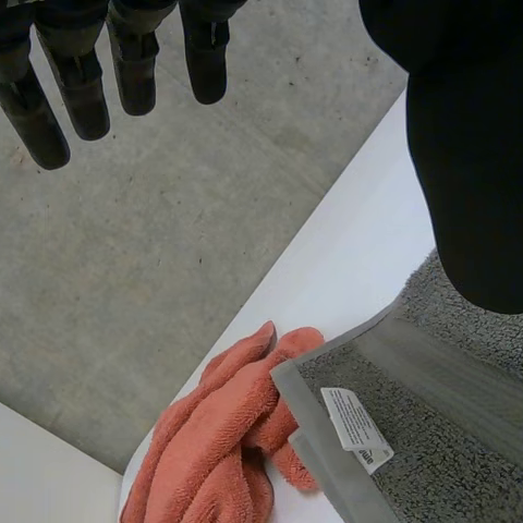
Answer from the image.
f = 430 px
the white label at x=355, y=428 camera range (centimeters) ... 24
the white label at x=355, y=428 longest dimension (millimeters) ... 55
